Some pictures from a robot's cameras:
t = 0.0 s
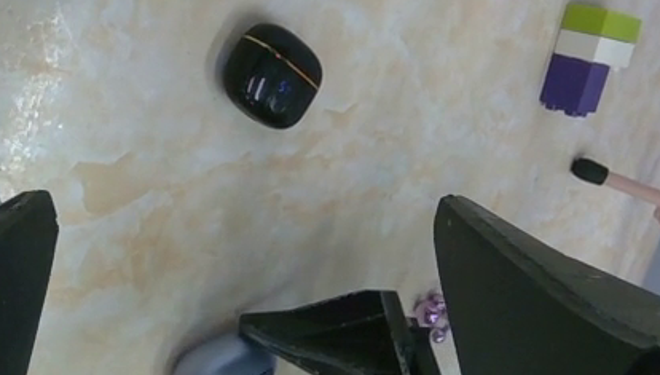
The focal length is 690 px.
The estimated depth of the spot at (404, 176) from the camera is 467 mm.
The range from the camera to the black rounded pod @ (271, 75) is 320 mm.
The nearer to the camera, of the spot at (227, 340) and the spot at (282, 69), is the spot at (282, 69).
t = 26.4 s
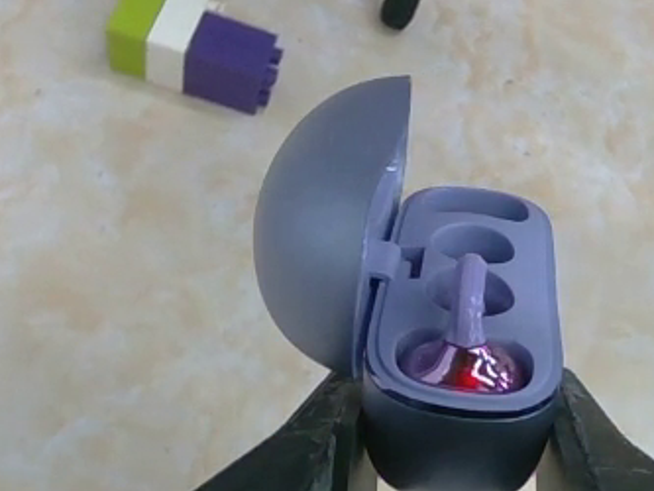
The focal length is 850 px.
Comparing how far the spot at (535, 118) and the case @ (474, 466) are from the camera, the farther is the spot at (535, 118).
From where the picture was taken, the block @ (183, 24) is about 444 mm away.
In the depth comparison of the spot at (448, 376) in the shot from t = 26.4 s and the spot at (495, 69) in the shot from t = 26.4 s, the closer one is the spot at (448, 376) in the shot from t = 26.4 s.
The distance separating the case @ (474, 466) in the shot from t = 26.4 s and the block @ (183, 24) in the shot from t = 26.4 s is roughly 375 mm.
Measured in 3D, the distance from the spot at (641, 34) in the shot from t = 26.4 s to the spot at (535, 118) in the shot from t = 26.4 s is 123 mm.
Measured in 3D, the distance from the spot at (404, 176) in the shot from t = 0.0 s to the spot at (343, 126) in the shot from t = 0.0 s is 78 mm.
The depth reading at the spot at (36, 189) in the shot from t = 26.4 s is 421 mm.
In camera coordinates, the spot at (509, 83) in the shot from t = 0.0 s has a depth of 522 mm.
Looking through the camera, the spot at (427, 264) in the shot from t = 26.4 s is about 124 mm away.
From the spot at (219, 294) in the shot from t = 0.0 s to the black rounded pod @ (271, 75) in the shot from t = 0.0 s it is 131 mm.
